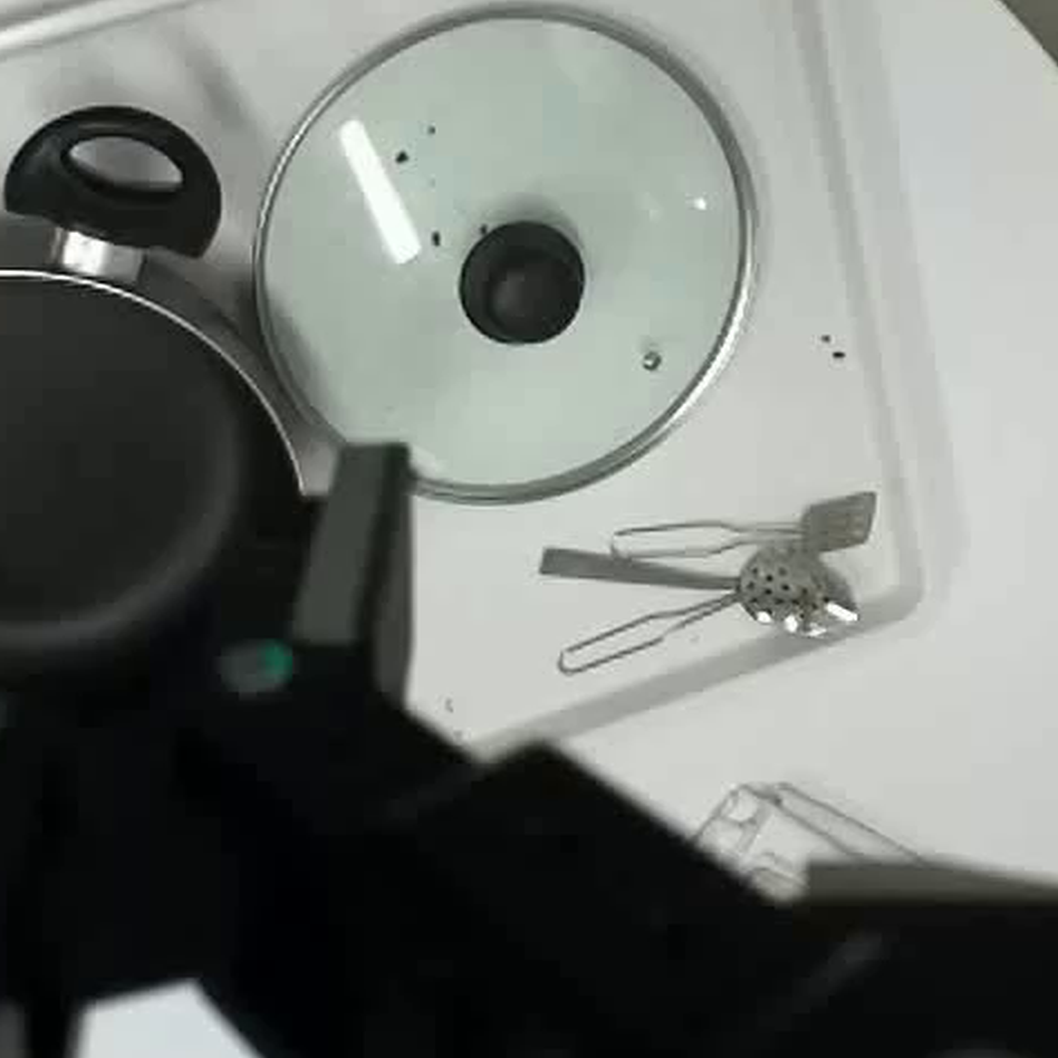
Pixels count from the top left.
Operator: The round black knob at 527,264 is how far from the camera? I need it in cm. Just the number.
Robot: 75.9
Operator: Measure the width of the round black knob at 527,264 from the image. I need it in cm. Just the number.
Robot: 5.9
